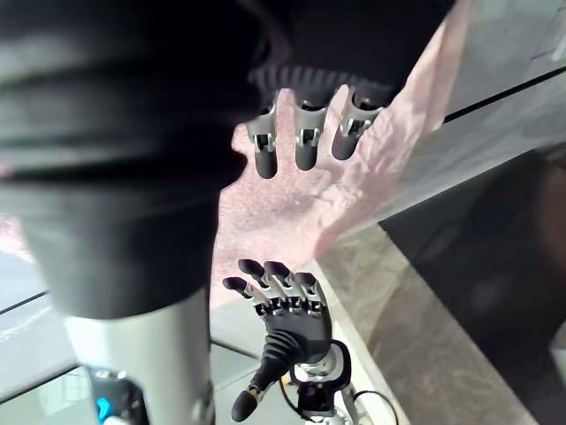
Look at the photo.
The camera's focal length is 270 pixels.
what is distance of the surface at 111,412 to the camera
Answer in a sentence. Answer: The distance from the camera to the surface at 111,412 is 0.068 meters.
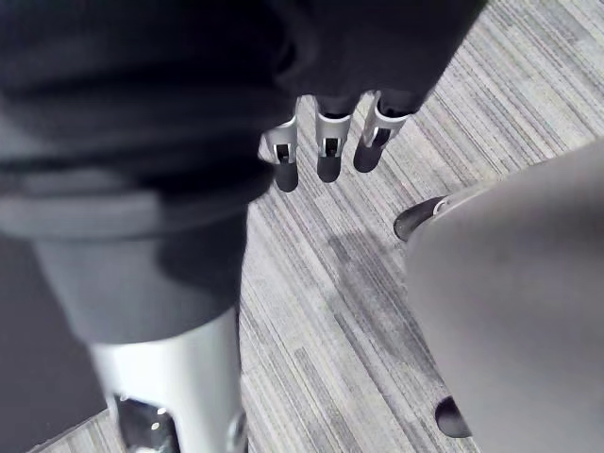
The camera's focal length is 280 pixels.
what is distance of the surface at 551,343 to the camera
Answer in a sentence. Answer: The distance from the camera to the surface at 551,343 is 0.149 meters.
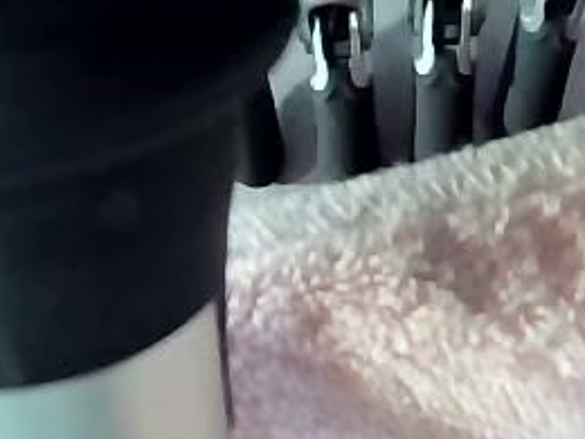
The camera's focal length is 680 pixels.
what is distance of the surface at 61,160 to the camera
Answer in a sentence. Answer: The distance from the camera to the surface at 61,160 is 0.054 meters.
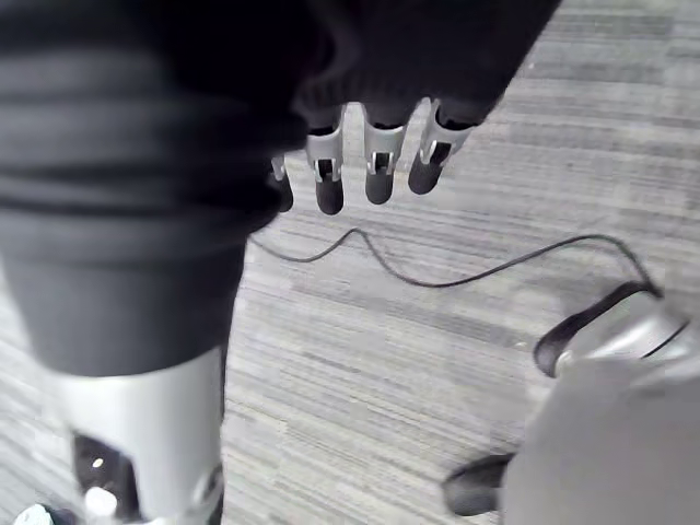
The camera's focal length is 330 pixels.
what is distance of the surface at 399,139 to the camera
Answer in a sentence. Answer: The distance from the camera to the surface at 399,139 is 0.149 meters.
